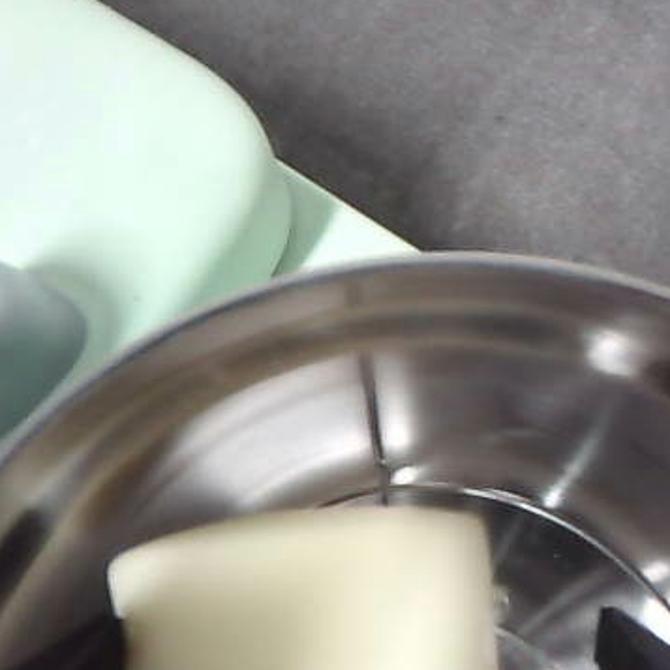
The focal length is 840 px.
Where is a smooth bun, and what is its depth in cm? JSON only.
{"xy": [308, 667], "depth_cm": 11.6}
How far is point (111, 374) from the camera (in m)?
0.105
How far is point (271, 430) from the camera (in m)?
0.128
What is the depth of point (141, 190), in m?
0.168
